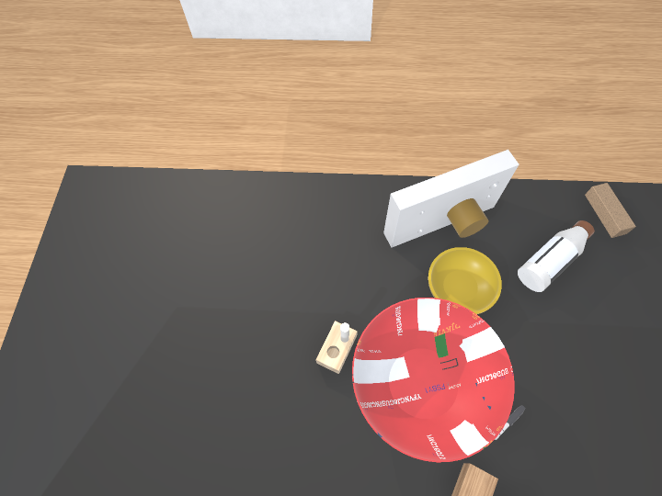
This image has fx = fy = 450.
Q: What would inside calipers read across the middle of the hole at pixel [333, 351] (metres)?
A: 0.02
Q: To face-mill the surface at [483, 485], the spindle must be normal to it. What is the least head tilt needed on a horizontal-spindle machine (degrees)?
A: 90
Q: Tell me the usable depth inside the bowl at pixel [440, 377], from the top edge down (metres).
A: 0.07
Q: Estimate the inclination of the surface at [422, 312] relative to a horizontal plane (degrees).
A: 57
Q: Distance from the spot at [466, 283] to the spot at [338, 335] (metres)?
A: 0.23
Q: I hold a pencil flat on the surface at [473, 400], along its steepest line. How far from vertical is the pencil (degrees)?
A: 44
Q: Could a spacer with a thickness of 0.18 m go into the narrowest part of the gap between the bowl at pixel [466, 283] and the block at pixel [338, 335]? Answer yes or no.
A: no
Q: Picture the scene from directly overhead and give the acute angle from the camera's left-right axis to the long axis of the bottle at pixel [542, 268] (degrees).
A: 41
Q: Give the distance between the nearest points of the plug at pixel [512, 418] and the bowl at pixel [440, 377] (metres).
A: 0.04
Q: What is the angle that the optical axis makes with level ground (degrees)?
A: 65
